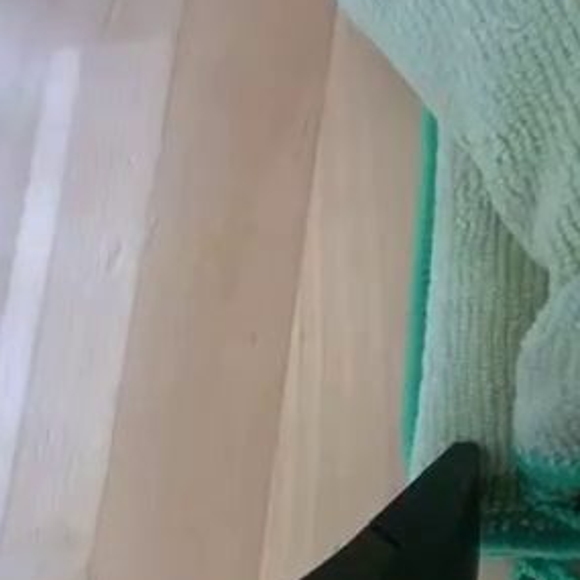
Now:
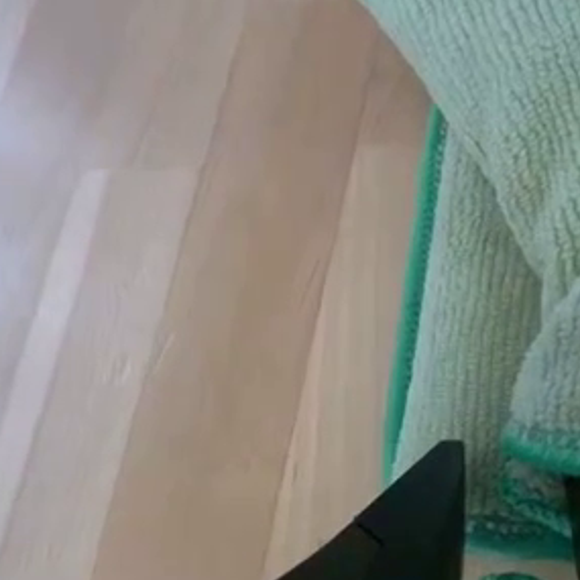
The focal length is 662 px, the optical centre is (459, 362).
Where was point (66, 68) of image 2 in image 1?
out of view
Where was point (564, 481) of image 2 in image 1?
on the gripper
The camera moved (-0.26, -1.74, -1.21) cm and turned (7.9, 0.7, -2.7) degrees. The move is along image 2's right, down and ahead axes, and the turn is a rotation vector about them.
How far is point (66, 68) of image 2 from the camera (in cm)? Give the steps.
Match in image 1: out of view, so can't triangulate
Estimated depth ≈ 21.1 cm
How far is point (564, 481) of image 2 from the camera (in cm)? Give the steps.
Match in image 1: it moves with the camera, so can't triangulate
Estimated depth ≈ 9.9 cm
